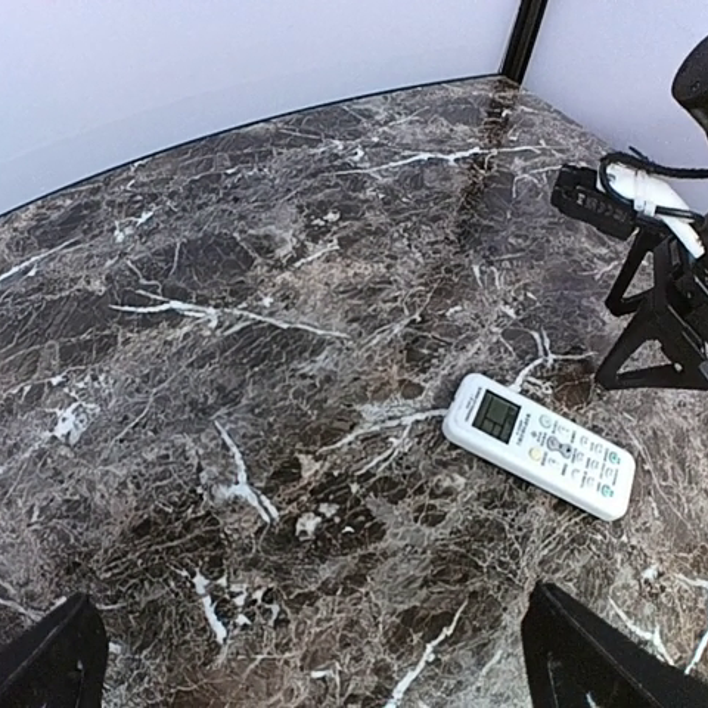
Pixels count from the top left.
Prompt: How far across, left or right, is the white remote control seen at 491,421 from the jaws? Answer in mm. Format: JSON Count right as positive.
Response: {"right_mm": 108}

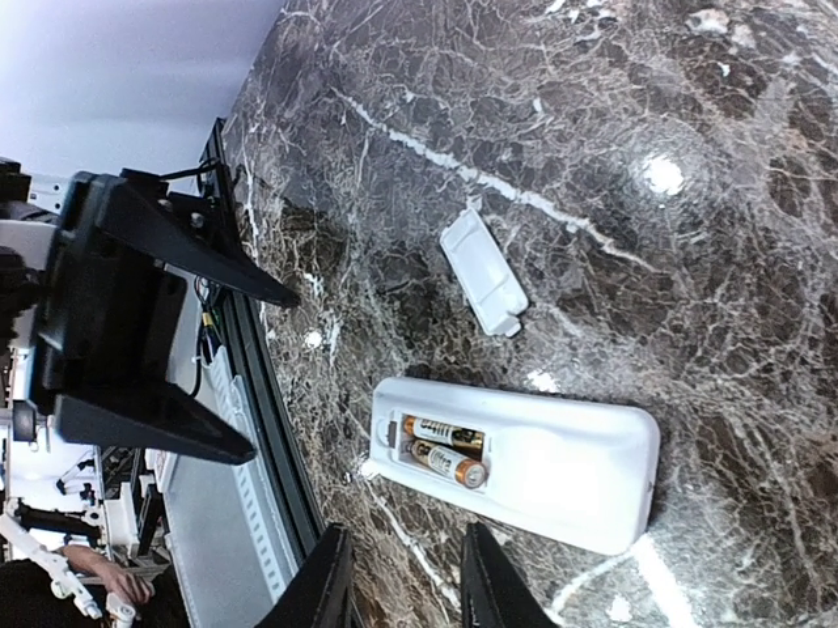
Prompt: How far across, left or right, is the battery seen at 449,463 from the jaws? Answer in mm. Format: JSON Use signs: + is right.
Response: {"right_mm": 16}

